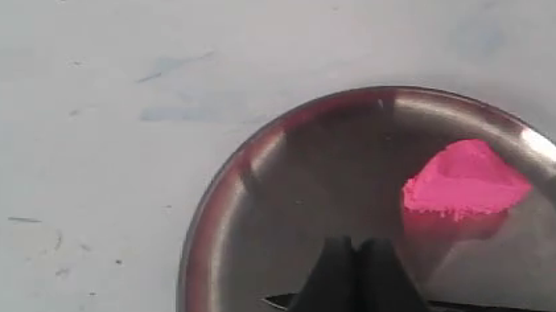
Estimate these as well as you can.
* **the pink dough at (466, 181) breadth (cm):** 4.7
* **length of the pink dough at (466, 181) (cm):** 7.1
